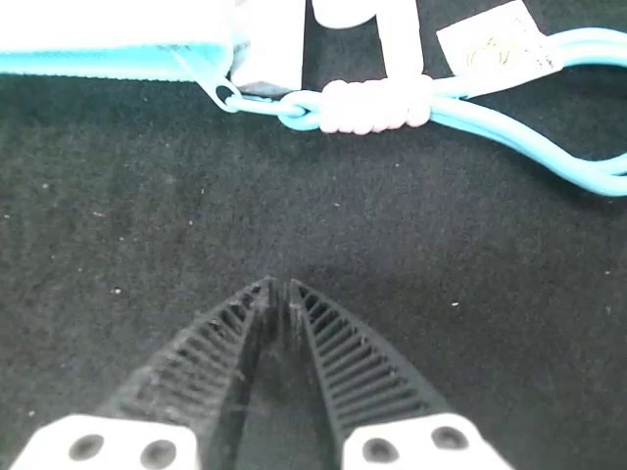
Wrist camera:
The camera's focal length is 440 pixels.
Prompt: From where this photo was taken, how far away is the surface at (x=564, y=216)? (in mm)
Response: 142mm

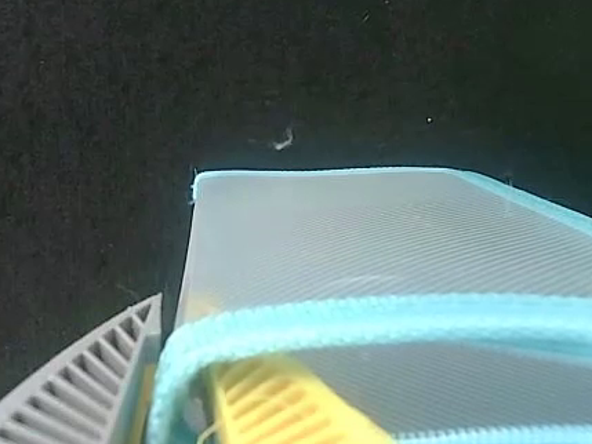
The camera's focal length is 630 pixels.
Prompt: From where this photo was taken, how far away is the surface at (x=552, y=116)? (in mm)
Response: 303mm

